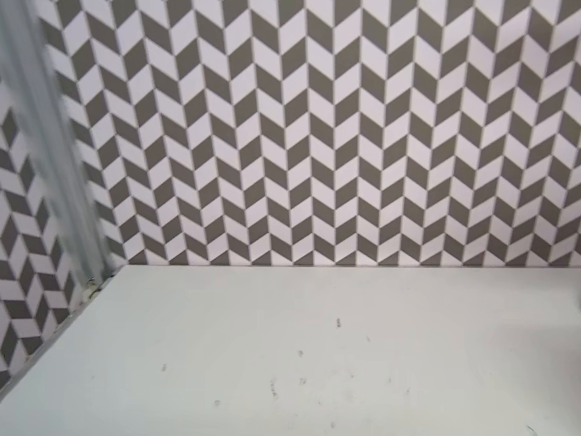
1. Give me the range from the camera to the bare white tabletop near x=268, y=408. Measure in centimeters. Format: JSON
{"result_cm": 28.9}
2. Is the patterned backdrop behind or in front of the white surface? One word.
Behind
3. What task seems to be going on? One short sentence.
No task is clearly going on, as the white surface looks mostly empty.
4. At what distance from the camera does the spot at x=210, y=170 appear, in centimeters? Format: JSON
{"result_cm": 47.0}
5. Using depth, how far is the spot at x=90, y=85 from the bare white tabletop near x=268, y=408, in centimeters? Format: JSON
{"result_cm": 34.6}
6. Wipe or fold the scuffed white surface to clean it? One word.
Wipe
